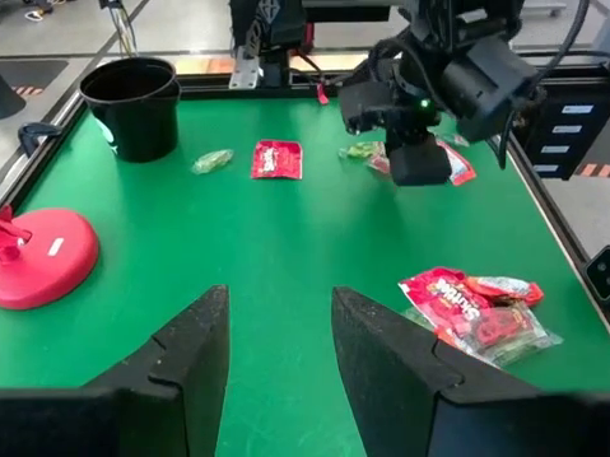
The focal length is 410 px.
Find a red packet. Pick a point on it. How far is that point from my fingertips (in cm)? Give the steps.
Where the fingertips would meet: pixel (282, 303), depth ~ 11.0 cm
Red packet: pixel (279, 155), depth ~ 62.7 cm
Forward = object depth - fingertip depth = 62.7 - 11.0 = 51.7 cm
Right of the fingertips ~ 4.3 cm
Down from the fingertips ~ -13.4 cm
Distance = sqrt(forward**2 + right**2 + down**2) = sqrt(51.7**2 + 4.3**2 + (-13.4)**2) = 53.6 cm
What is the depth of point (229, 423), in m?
0.37
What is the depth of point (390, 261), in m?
0.48
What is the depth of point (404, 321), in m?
0.08
